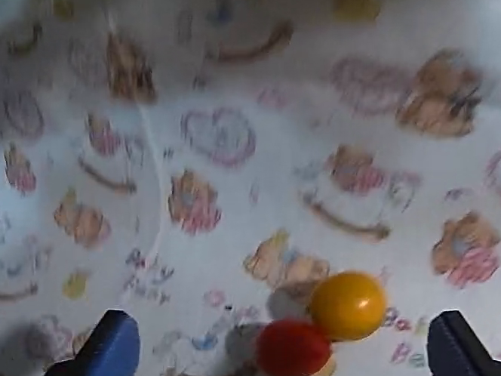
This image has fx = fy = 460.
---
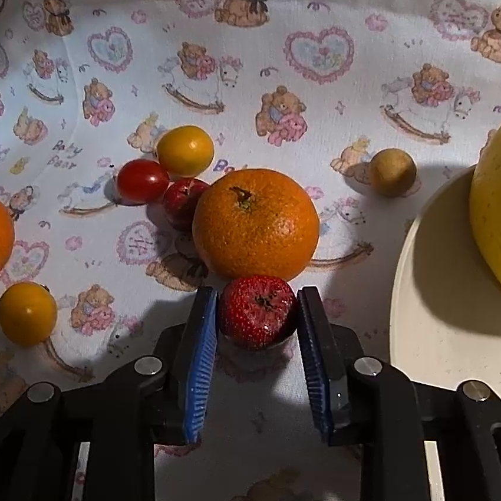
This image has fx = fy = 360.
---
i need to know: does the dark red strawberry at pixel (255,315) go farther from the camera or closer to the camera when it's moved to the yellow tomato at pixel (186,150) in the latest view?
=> farther
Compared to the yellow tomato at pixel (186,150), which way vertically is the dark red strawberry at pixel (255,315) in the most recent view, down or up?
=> down
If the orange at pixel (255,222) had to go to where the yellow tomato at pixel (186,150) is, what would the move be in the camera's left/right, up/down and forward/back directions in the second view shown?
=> left: 0.036 meters, up: 0.034 meters and forward: 0.054 meters
